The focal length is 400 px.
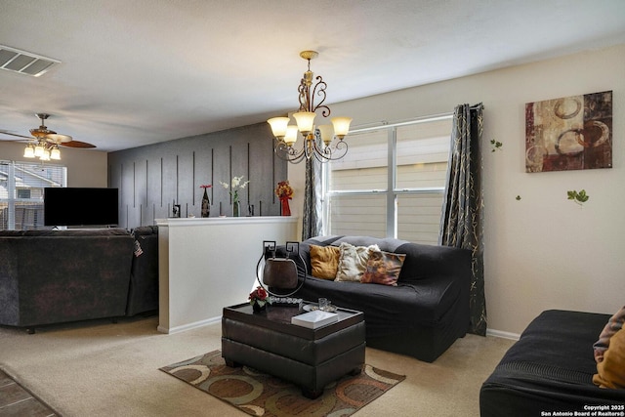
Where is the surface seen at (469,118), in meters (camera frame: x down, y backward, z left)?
(-0.89, -3.89, -1.54)

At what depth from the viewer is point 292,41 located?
3.15m

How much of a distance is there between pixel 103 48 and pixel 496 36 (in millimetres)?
3166

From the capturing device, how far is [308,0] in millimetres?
2521

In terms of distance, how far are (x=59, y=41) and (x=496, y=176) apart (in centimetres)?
400

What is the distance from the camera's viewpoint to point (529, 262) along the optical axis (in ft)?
12.0

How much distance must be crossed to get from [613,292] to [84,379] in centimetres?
415

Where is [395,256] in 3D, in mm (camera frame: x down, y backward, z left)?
(471, -3891, -822)

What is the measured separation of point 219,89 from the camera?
443 cm

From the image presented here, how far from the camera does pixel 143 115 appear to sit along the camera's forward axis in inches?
221

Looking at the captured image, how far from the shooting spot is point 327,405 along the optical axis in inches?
94.0

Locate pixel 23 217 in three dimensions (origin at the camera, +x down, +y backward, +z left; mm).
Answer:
(169, -7602, 5552)

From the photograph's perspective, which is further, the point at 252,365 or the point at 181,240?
the point at 181,240

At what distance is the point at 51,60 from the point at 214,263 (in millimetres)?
2409

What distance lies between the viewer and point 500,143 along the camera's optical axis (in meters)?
3.84

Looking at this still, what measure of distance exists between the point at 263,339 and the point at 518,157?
2867 mm

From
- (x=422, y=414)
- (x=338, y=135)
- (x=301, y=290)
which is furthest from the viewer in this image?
(x=301, y=290)

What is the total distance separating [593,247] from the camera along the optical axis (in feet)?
11.0

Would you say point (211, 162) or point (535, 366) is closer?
point (535, 366)

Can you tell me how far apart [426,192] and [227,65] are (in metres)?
2.47

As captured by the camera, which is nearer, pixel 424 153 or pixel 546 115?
pixel 546 115

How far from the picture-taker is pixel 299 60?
3.56 meters

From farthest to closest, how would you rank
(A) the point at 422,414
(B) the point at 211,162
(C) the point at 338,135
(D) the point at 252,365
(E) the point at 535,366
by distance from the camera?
1. (B) the point at 211,162
2. (C) the point at 338,135
3. (D) the point at 252,365
4. (A) the point at 422,414
5. (E) the point at 535,366
